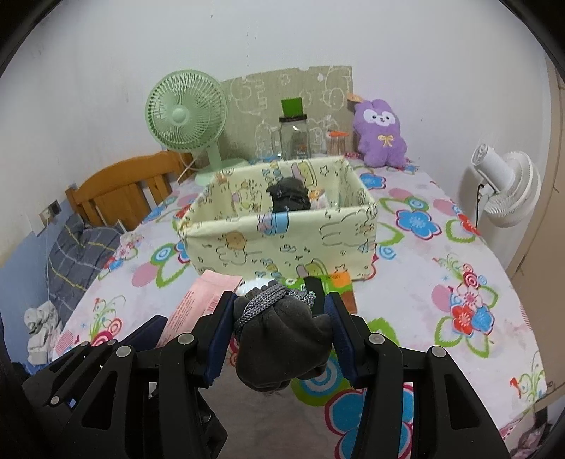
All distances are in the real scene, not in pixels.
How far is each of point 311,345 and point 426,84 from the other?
0.762 meters

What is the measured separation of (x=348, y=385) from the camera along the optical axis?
0.148 m

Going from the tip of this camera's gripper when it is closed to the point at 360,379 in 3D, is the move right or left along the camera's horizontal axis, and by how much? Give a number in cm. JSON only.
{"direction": "right", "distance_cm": 2.6}

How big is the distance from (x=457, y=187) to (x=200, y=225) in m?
0.876

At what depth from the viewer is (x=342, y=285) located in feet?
0.684

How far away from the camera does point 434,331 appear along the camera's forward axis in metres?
0.164

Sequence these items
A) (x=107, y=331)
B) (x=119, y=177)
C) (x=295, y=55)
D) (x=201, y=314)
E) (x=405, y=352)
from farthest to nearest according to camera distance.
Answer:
1. (x=119, y=177)
2. (x=295, y=55)
3. (x=107, y=331)
4. (x=201, y=314)
5. (x=405, y=352)

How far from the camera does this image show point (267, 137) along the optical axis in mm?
625

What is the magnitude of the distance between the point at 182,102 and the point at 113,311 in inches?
16.95

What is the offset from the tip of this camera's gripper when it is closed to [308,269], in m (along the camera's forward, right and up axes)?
(0.093, 0.027, 0.007)

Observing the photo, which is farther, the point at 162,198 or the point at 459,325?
the point at 162,198

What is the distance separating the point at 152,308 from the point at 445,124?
0.894 metres

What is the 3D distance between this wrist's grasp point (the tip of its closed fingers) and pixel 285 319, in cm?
3.1

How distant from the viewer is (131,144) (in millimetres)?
650

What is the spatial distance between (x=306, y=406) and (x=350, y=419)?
0.039 meters

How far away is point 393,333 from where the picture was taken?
17.6cm

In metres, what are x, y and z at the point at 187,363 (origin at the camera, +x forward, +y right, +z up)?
(0.064, -0.034, -0.044)

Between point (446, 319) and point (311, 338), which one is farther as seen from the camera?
point (446, 319)

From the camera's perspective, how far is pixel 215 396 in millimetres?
153

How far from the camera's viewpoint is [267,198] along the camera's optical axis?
12.85 inches

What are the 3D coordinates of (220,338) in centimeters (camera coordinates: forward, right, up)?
(8.2, -2.5, -4.0)

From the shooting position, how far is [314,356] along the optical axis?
88 mm

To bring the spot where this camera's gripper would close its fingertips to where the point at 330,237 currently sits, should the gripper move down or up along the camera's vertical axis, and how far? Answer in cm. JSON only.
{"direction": "up", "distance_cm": 4.0}

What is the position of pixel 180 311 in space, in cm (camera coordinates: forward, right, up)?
(13.9, -7.2, -5.0)

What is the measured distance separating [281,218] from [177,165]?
649mm

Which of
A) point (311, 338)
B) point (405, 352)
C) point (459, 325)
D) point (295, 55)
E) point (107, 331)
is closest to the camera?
point (405, 352)
